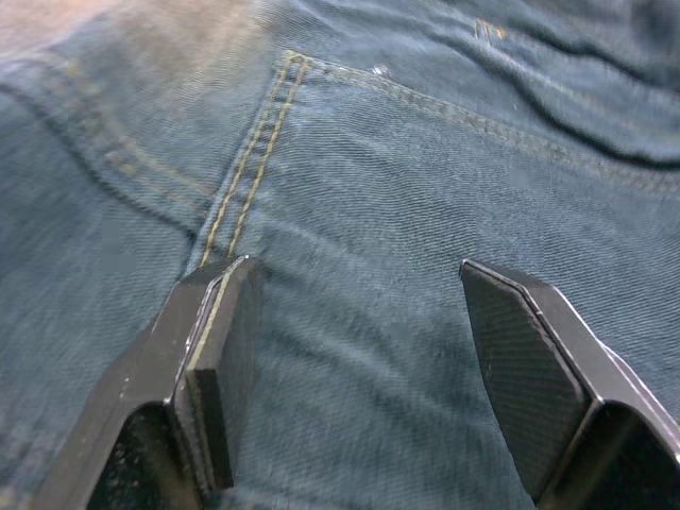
Query: Where along the depth axis is the surface at (113, 293), counting from the camera? Report lengths in cm. No need to be exact.
Result: It's about 9 centimetres away.
Query: From this vantage point, how far off is the surface at (611, 97)? Report lengths in cm. No need to be exact.
Result: It's roughly 18 centimetres from the lens.
Query: the depth at the surface at (596, 226)? Report lengths in cm. No need to be exact.
Result: Around 14 centimetres.
Query: what is distance between the surface at (611, 97) and the surface at (205, 156)
Report lengths in cm. No need to be exact.
Result: Close to 17 centimetres.
